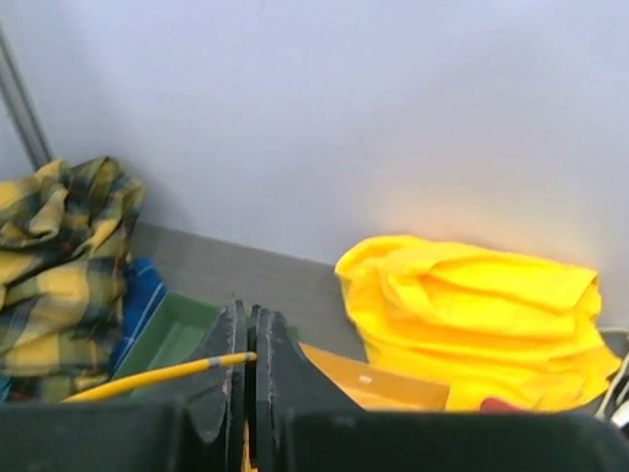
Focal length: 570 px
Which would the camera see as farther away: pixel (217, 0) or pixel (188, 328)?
Pixel (188, 328).
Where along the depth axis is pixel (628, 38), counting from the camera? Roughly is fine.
21 inches.
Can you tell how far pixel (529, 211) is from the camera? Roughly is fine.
27 inches.
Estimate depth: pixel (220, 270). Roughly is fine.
33 inches.
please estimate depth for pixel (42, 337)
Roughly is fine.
24 inches.
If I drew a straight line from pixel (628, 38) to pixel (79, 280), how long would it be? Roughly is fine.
24 inches.
